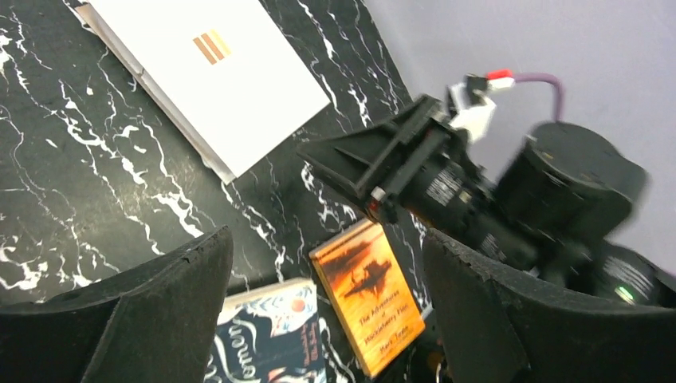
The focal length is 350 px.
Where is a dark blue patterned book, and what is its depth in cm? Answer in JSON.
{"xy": [266, 349], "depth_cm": 33.6}
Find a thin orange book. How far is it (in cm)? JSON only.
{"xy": [355, 263], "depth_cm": 43.7}
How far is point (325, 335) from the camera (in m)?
0.42
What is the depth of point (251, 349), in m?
0.33
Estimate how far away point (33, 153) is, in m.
0.29
